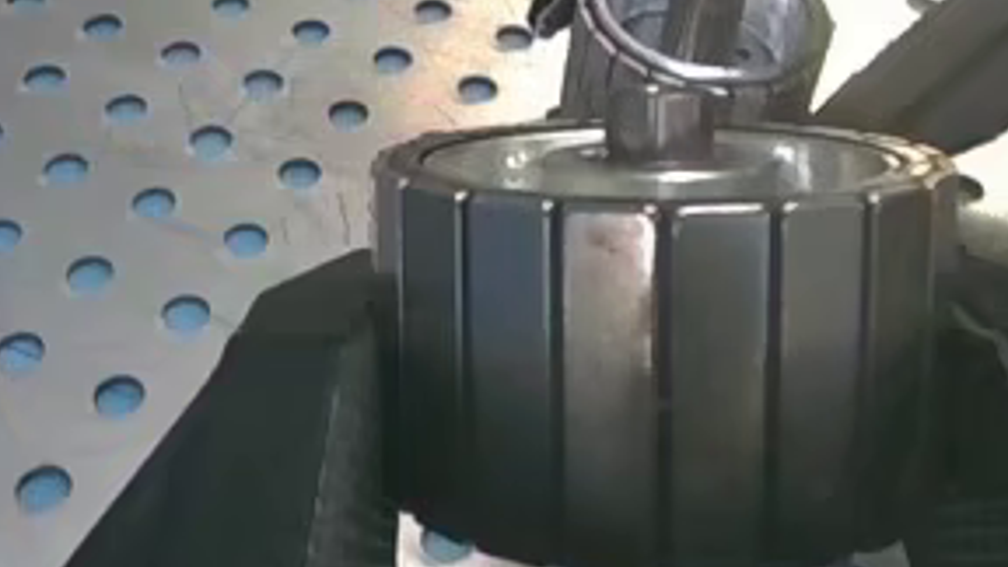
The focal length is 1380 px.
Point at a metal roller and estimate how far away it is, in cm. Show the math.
Location: (666, 316)
Edge pixels: (397, 330), (932, 330)
Apparent span = 932 - 397 = 535 px
True span ~ 3.4 cm
Distance from the camera = focal length * true span / apparent span = 1380 * 3.4 / 535 = 8.8 cm
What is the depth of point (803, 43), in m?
0.179
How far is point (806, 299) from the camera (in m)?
0.082
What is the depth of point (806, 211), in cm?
8.1
